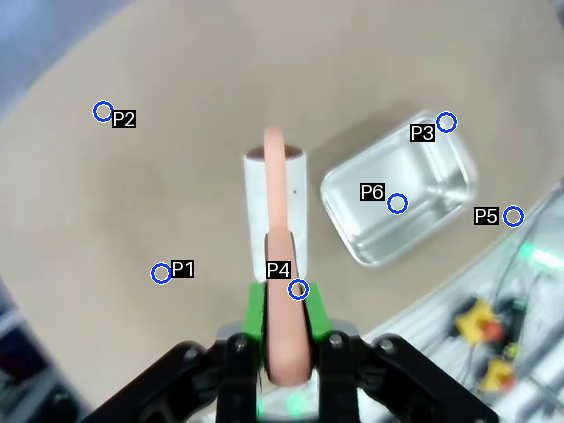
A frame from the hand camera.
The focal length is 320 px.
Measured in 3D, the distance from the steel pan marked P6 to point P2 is 419 mm.
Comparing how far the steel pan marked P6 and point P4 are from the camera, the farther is the steel pan marked P6.
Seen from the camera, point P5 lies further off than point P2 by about 74 mm.
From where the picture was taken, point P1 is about 407 mm away.
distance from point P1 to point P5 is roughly 561 mm
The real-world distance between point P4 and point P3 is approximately 394 mm.
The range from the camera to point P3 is 409 mm.
